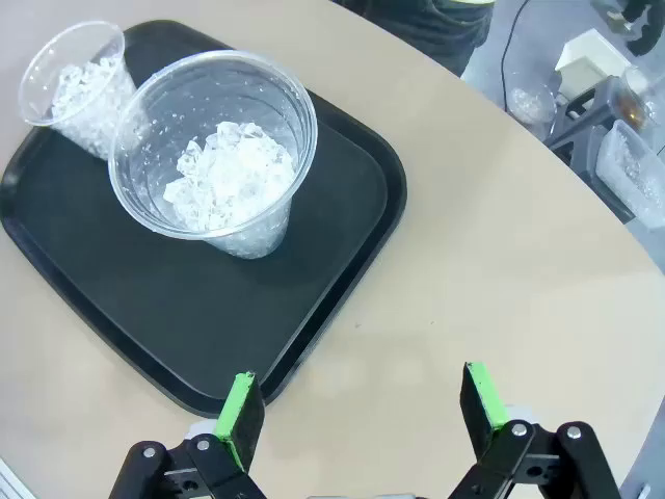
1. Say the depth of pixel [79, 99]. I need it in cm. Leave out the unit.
22.2
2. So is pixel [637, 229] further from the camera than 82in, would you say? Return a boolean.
False
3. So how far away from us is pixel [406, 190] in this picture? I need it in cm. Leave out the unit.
30.7
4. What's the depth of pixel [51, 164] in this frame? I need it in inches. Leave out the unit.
11.1
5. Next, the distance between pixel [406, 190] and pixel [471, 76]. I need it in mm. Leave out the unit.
1317
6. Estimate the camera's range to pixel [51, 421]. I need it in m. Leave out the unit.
0.244
